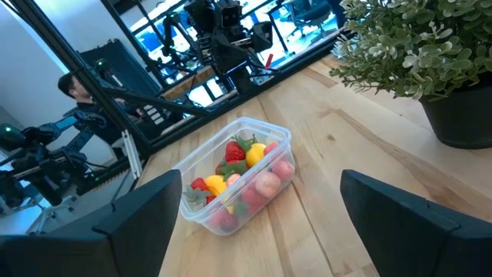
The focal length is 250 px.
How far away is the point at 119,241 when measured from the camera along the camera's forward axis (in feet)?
0.198

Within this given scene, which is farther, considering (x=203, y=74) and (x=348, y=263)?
(x=203, y=74)

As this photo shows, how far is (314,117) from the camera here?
17.98 inches

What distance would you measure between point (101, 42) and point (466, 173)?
427.5 centimetres

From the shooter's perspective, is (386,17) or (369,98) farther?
(369,98)

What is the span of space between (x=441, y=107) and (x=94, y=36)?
4279 millimetres

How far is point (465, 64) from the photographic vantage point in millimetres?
170

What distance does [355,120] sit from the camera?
387 millimetres

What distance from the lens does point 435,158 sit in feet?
0.857

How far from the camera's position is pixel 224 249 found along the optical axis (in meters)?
0.311

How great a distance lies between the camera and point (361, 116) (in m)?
0.386

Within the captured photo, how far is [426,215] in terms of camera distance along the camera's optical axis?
66 millimetres

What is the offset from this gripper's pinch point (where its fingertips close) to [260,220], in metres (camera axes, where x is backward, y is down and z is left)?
(-0.209, 0.087, -0.010)

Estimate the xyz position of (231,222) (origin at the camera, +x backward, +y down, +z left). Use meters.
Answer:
(-0.310, 0.105, 0.017)

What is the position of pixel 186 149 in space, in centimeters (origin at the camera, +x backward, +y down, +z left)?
(-66.0, 3.0, 15.4)

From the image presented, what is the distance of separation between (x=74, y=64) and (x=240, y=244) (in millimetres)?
646

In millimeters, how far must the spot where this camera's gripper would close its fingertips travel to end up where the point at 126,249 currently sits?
62

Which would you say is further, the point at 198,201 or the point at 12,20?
the point at 12,20

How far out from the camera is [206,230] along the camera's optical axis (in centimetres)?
35.7

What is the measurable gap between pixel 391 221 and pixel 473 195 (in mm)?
205

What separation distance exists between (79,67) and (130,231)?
74.4 centimetres

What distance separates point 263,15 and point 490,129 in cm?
359.0

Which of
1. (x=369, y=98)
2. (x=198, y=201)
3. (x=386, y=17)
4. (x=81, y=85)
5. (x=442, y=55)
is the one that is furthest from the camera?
(x=81, y=85)

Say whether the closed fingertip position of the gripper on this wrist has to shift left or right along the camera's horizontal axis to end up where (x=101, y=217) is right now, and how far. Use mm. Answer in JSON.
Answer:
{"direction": "left", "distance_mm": 48}

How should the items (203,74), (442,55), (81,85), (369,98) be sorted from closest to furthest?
(442,55), (369,98), (81,85), (203,74)

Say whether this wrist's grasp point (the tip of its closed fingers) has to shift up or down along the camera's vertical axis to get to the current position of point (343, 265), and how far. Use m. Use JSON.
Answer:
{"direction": "down", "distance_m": 0.095}

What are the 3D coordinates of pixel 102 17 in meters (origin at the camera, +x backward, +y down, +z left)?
(-3.459, -1.698, 2.000)
